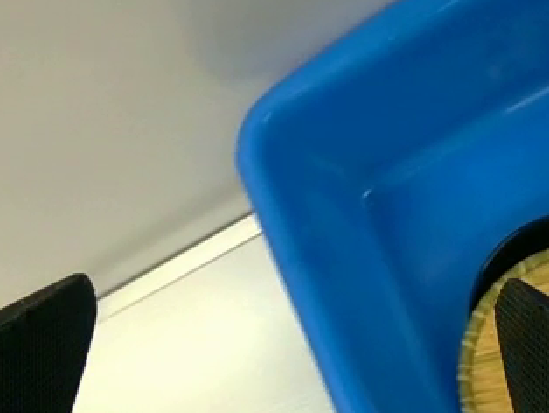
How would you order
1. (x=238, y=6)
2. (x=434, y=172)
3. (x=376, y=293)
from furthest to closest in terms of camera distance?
(x=434, y=172) → (x=376, y=293) → (x=238, y=6)

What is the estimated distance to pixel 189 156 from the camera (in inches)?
19.36

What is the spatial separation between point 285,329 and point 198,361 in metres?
0.08

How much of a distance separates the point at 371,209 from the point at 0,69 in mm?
299

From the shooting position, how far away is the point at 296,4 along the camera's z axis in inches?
15.52

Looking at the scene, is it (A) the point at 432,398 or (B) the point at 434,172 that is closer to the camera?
(A) the point at 432,398

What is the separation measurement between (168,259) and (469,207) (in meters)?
0.27

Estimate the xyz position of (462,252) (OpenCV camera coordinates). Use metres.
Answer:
(0.144, 0.035, 0.516)

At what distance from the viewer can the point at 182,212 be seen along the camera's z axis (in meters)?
0.56

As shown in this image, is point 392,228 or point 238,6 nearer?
point 238,6

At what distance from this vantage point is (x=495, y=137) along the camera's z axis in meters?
0.53

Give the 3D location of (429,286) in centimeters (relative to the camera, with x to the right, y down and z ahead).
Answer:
(11.8, 6.1, 51.8)

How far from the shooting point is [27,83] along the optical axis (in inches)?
14.74

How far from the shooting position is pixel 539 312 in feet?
0.39

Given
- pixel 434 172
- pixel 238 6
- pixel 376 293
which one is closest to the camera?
pixel 238 6

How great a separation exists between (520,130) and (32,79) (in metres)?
0.35

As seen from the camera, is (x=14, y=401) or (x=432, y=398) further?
(x=432, y=398)

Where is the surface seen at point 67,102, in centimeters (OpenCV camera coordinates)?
(-11.8, -5.9, 40.0)

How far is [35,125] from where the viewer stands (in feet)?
1.33

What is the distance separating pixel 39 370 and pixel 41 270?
1.510ft

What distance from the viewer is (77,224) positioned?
0.52m

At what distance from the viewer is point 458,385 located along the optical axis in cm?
44.9

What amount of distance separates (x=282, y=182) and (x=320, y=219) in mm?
41
